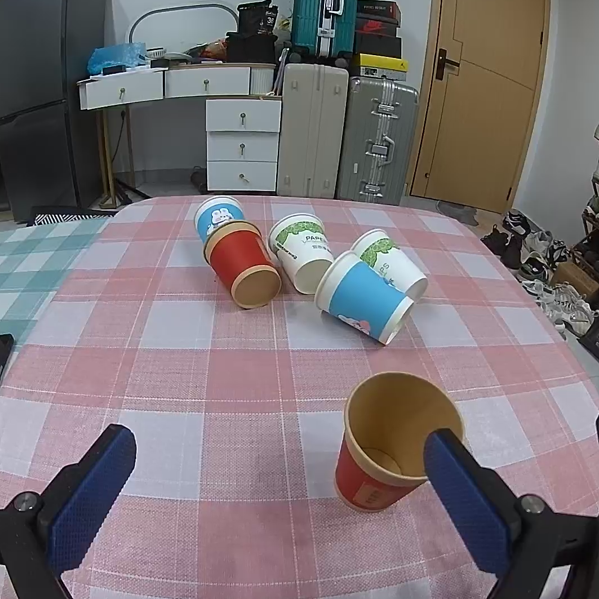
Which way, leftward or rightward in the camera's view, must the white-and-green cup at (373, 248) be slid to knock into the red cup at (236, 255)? Leftward.
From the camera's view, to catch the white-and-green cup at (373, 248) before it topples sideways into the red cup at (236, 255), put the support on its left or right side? Left.
